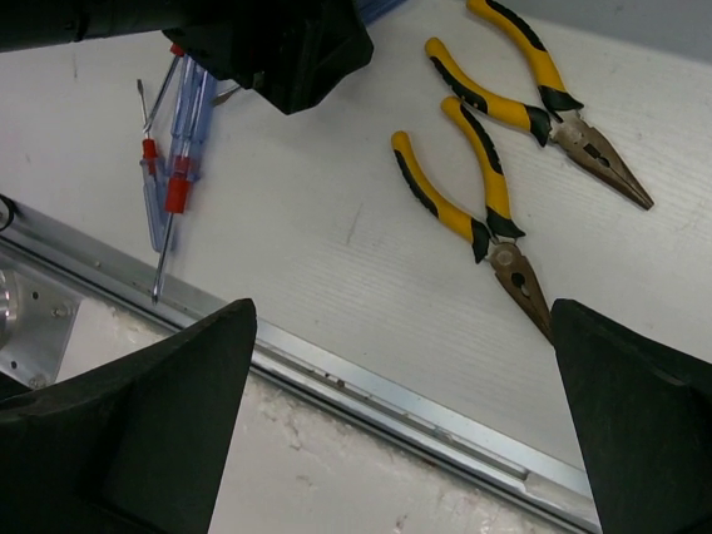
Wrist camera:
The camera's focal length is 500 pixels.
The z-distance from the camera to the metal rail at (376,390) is 32.4 centimetres.
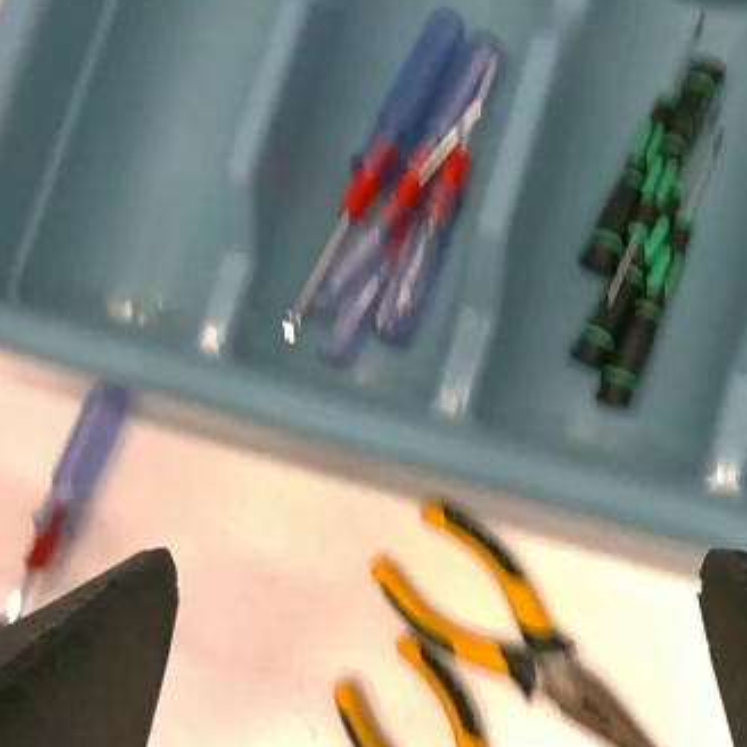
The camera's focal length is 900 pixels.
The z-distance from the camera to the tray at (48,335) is 38.8 centimetres.
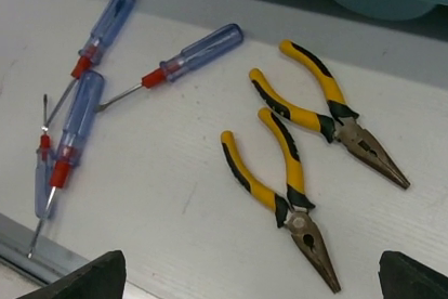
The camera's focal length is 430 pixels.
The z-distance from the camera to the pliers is 33.8 centimetres.
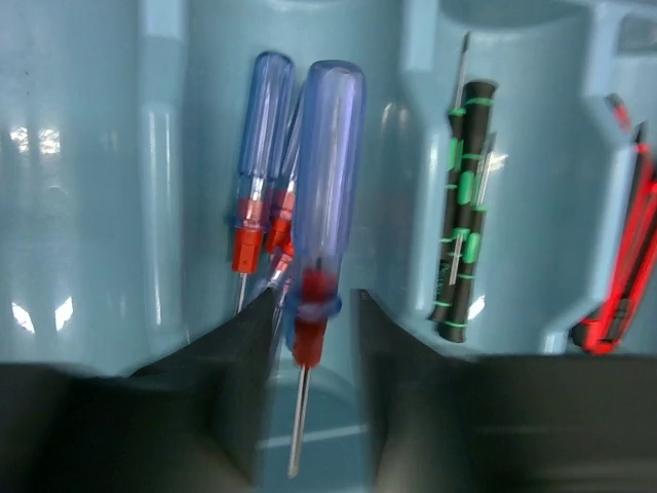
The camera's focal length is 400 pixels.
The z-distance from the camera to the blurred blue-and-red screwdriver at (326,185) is 12.2 centimetres.
